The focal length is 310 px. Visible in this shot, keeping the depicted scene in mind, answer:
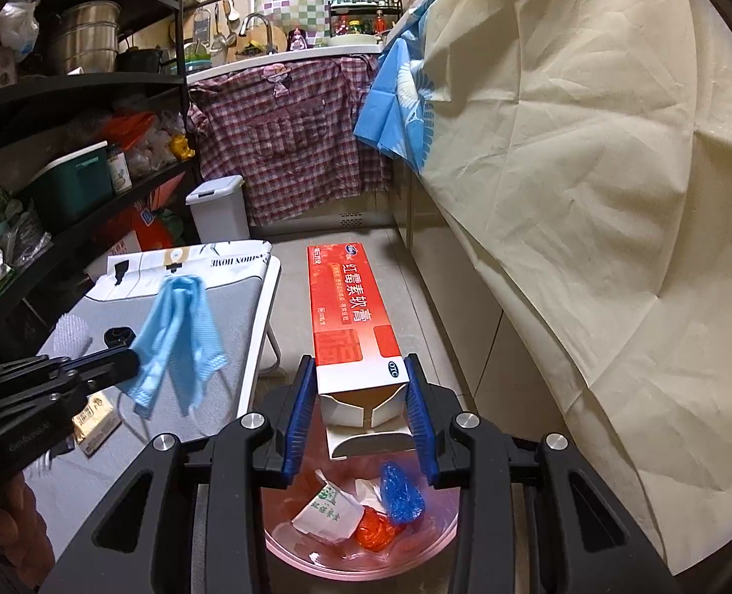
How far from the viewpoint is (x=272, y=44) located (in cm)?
112.5

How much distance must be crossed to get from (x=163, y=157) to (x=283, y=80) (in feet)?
1.857

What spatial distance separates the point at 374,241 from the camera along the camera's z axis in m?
1.287

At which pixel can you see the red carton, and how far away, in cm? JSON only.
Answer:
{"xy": [355, 313], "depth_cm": 13.5}

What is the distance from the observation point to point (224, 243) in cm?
55.5

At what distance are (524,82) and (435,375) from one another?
64.0 centimetres

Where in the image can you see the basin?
[360,555]

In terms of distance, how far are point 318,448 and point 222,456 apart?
1.294ft

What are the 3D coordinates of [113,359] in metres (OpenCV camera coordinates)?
(-0.144, 0.037, 0.127)

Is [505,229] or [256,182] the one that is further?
[256,182]

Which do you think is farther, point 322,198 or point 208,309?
point 322,198

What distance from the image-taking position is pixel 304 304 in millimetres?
965

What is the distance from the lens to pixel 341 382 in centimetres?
10.6

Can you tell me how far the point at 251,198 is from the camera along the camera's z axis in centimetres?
116.9

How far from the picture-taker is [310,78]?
0.935m

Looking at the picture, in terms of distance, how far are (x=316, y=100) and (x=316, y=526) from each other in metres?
1.274

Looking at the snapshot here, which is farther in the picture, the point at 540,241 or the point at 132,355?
the point at 540,241

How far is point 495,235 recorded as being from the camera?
0.895ft

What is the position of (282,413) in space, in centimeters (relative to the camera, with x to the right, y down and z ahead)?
(-2.5, 3.5, 8.5)
